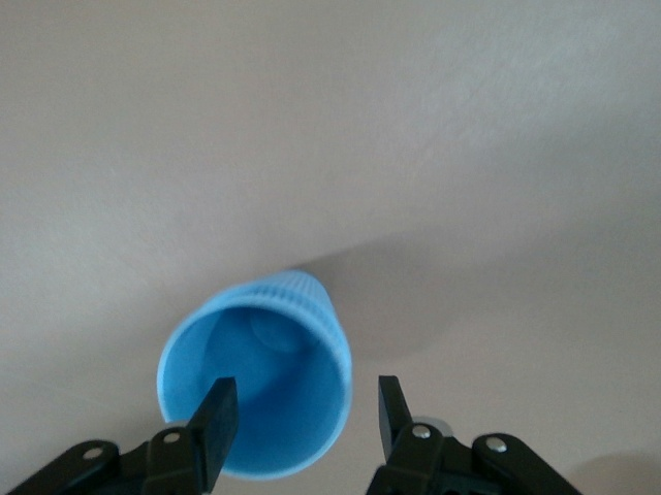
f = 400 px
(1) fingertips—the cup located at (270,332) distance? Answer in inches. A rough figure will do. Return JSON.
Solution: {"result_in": 5}
